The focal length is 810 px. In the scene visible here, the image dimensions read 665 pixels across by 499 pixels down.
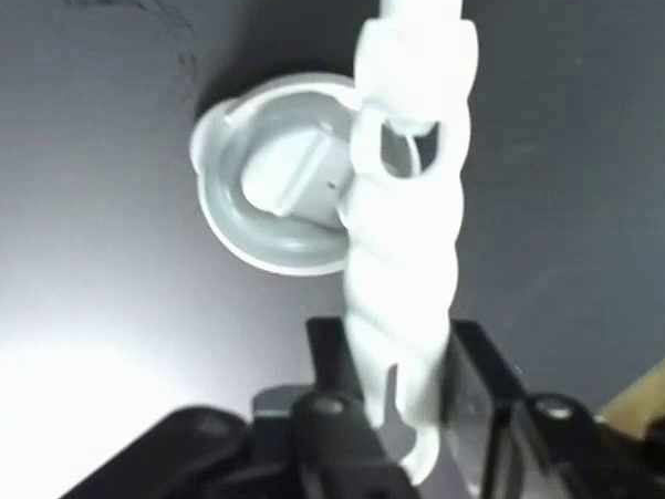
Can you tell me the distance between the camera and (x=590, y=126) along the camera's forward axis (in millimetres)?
364

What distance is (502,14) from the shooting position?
322mm

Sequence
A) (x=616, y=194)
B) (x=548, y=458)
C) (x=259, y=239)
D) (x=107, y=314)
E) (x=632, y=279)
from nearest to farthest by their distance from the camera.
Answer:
(x=548, y=458)
(x=259, y=239)
(x=107, y=314)
(x=616, y=194)
(x=632, y=279)

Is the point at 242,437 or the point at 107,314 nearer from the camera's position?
the point at 242,437

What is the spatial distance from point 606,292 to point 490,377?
30.7 cm

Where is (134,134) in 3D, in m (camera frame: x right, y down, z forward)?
(-0.078, -0.045, 0.315)

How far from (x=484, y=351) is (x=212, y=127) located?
0.19m

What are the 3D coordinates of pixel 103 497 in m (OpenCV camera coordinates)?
(-0.029, 0.031, 0.099)

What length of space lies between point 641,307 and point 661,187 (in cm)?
7.7

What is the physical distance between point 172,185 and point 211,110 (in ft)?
0.12

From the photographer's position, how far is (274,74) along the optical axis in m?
0.31

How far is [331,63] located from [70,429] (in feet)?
0.76

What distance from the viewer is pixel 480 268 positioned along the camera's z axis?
40.2 cm

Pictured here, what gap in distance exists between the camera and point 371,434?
0.12 m

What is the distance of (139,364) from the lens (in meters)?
0.39

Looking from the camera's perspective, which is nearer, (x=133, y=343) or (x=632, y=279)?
(x=133, y=343)

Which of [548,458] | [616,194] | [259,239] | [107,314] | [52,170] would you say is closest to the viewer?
[548,458]

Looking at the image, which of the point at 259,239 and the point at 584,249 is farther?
the point at 584,249

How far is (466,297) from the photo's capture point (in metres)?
0.41

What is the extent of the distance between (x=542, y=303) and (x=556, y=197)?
0.07 m

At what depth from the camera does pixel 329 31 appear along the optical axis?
309 millimetres

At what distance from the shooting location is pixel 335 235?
346 mm

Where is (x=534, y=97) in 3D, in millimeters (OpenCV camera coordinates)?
(83, -62, 349)
